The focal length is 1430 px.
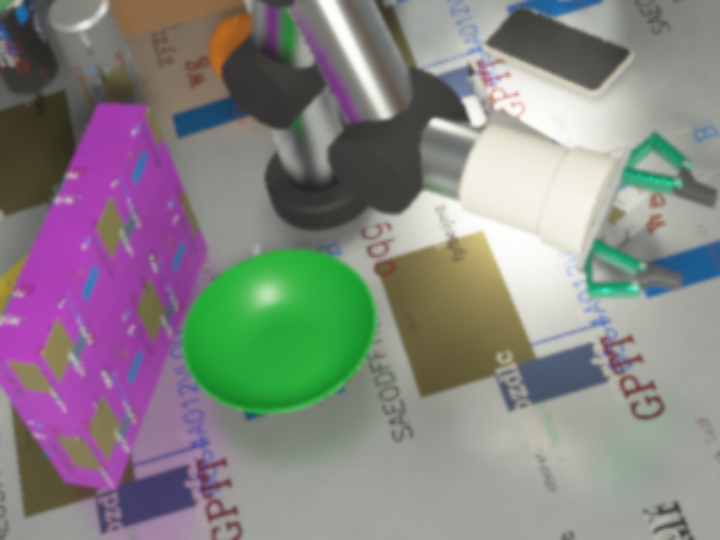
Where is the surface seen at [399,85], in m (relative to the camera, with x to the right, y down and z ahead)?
(0.031, -0.148, 1.162)

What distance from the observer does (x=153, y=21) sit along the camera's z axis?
1.621m

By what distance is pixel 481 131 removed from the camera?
3.815 feet

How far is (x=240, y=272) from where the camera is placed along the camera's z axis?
1.337 metres

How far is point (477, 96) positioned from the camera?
4.809 ft

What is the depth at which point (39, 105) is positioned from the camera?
1.587 m

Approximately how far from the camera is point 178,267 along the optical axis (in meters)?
1.348

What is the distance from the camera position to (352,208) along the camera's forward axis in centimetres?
138.8

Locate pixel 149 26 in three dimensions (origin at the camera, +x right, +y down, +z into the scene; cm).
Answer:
(-23.9, -27.7, 162.4)

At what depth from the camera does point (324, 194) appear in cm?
138.5

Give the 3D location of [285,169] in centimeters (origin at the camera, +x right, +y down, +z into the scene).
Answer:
(-7.2, -9.7, 139.0)

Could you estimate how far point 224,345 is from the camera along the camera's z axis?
132.3cm
